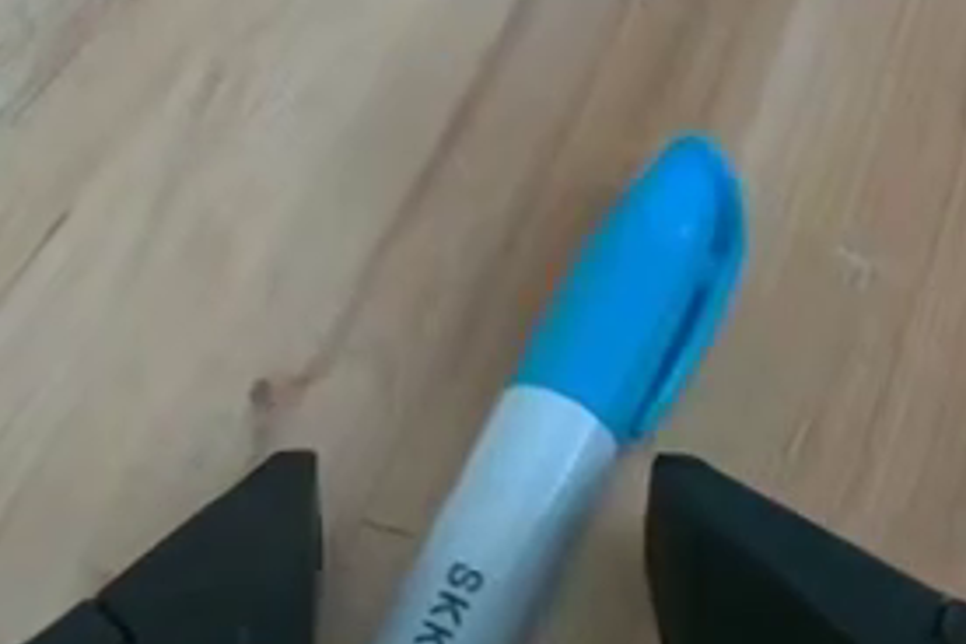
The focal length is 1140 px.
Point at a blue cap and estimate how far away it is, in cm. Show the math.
Position in the image: (628, 302)
Edges: (585, 245), (716, 327)
Span in pixels = sqrt((716 - 585)^2 + (327 - 245)^2) = 155 px
Actual span: about 1.6 cm
Depth = focal length * actual span / span in pixels = 1140 * 1.6 / 155 = 11.8 cm
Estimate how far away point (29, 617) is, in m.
0.107
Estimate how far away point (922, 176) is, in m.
0.142
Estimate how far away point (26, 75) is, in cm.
13.9
